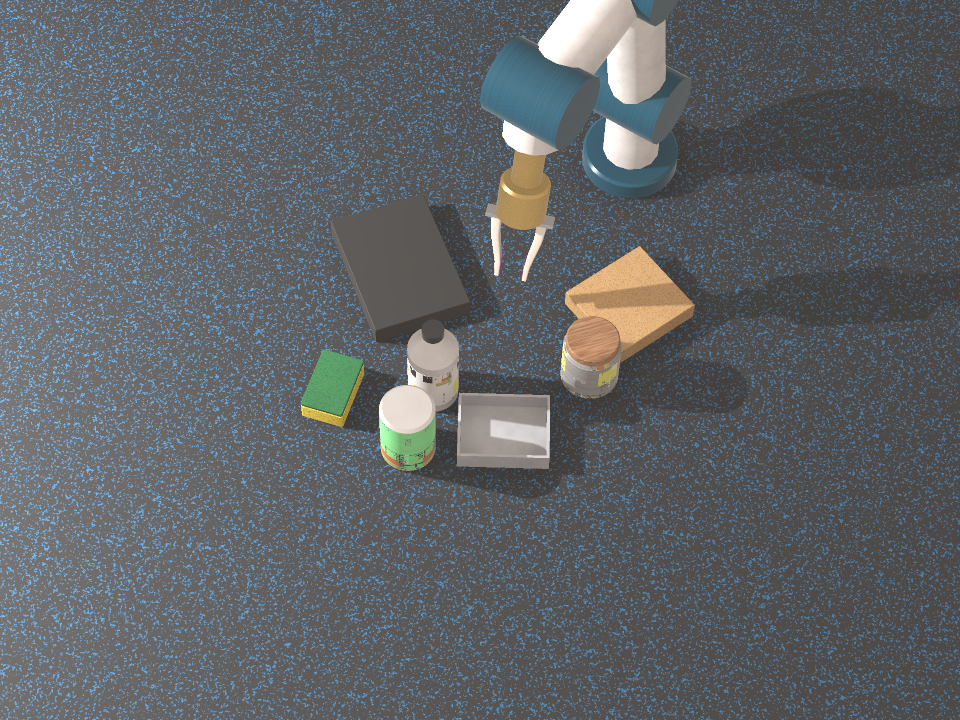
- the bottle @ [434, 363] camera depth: 3.02 m.
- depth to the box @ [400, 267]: 3.20 m.
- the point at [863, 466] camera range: 3.09 m.
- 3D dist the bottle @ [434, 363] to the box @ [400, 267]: 0.23 m.
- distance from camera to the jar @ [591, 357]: 3.05 m.
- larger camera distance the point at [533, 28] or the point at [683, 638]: The point at [533, 28].
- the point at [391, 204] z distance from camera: 3.26 m.
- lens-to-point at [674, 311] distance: 3.17 m.
